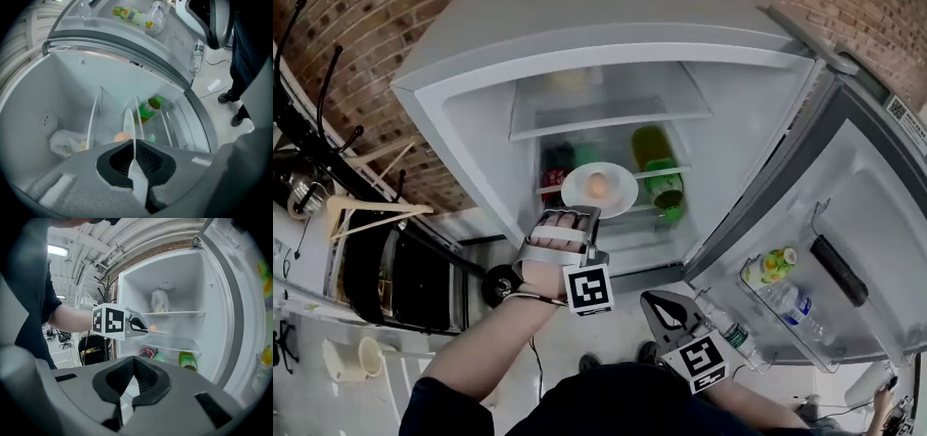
Estimate depth: the spot at pixel (146,269). Tell me briefly.
=> 27.5 cm.
Which is the far one, the white bag at (159,300) or the spot at pixel (188,366)? Tell me briefly.
=> It would be the white bag at (159,300).
What is the distance between the camera and the spot at pixel (117,273)? Tell me briefly.
=> 125.1 cm or so.
From where this photo was taken, how far away is the spot at pixel (179,334)? Tell me briefly.
=> I'd say 52.2 cm.
Please tell me the depth of the spot at pixel (145,341) as seen from the camera. Tell me briefly.
=> Estimated at 58.2 cm.
Range to the spot at pixel (140,282)? Tell me briefly.
=> Roughly 38.8 cm.
i need the depth for the spot at pixel (127,376)
Tell me briefly.
=> About 8.7 cm from the camera.
If I drew a straight line from the spot at pixel (140,282) to the white bag at (159,300), how long would it be? Tell me briefly.
=> About 19.2 cm, straight-line.
